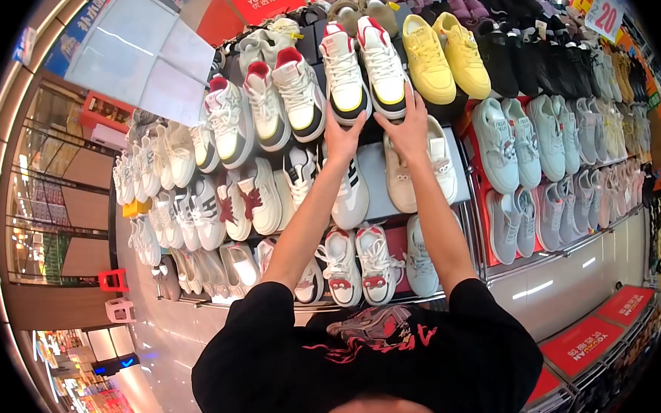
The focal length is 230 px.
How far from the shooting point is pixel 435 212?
0.397 metres

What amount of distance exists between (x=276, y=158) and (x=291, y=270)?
0.415 meters

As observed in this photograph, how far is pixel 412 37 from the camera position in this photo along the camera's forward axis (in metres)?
0.394

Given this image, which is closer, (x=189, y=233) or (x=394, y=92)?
(x=394, y=92)

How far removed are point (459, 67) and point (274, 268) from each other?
583mm

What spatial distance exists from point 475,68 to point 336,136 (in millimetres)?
369

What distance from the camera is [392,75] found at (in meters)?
0.422

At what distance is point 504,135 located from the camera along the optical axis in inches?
16.58

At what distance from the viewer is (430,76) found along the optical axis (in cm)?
41.3

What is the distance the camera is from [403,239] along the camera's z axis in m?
0.665

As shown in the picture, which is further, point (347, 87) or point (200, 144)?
point (200, 144)

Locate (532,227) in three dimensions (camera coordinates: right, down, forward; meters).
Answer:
(0.609, 0.069, 0.491)

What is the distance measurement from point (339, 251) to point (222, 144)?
0.429 meters

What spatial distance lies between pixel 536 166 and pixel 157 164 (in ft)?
3.802

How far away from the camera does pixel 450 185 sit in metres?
0.492

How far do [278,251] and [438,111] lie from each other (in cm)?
58.5

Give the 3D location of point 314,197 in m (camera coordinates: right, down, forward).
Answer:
(-0.030, -0.016, 0.427)

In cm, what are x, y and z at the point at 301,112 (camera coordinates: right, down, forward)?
(-6.7, -21.4, 49.3)

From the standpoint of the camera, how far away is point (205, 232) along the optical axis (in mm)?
650

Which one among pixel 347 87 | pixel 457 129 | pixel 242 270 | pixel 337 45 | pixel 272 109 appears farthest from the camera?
pixel 242 270

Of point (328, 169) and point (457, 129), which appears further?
point (457, 129)

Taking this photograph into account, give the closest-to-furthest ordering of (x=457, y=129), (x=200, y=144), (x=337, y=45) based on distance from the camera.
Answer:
1. (x=337, y=45)
2. (x=200, y=144)
3. (x=457, y=129)

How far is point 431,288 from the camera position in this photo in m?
0.581
